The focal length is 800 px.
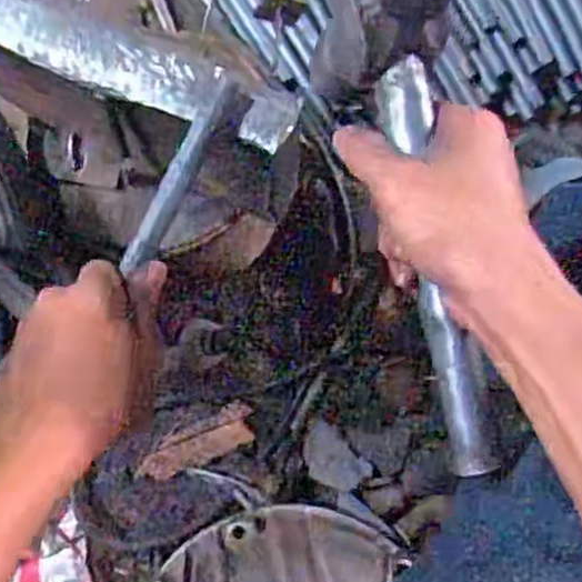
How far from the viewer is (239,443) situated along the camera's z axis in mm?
819

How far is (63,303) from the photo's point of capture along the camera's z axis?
0.418m

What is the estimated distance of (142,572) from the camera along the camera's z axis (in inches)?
31.27

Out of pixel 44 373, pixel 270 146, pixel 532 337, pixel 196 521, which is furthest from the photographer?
pixel 196 521

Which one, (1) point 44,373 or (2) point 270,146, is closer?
(1) point 44,373

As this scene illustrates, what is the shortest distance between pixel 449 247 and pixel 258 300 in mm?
485

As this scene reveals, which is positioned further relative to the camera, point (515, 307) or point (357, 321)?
point (357, 321)

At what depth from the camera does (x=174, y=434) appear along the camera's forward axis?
82.1cm

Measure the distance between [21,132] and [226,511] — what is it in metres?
0.410

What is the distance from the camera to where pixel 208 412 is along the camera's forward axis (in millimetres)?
823

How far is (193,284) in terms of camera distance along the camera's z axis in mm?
829

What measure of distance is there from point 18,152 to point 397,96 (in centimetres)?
36.3

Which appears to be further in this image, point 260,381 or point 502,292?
point 260,381

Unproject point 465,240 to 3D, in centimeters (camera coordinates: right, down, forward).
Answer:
(7.8, -2.2, 35.6)

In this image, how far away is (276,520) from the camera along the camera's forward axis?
2.577 ft

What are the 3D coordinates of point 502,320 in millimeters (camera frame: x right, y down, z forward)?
(92, 13, 343)

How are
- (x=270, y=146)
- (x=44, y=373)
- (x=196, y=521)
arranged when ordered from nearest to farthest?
1. (x=44, y=373)
2. (x=270, y=146)
3. (x=196, y=521)

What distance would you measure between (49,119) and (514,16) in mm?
469

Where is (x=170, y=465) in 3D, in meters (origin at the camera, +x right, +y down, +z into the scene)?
(-0.123, 0.179, 0.816)

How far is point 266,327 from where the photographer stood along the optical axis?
2.714ft

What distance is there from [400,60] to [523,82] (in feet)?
1.621

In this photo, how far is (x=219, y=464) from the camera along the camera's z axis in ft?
2.681

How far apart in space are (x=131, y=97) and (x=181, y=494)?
0.459m
